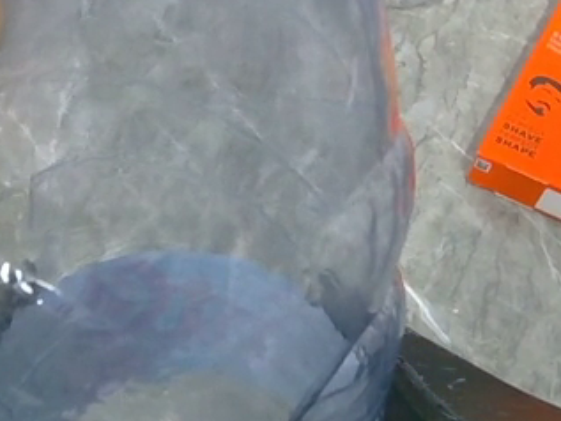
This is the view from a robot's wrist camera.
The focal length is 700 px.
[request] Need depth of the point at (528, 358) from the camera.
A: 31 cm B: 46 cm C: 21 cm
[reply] A
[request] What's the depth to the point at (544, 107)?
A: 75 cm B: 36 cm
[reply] B
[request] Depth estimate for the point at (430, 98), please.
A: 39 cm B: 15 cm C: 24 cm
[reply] A
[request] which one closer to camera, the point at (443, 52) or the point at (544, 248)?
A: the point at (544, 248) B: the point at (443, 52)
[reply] A
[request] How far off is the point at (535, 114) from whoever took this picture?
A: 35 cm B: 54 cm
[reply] A
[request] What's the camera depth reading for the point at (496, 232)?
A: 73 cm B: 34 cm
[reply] B
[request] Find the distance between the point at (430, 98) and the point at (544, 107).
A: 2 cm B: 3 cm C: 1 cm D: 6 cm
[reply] D
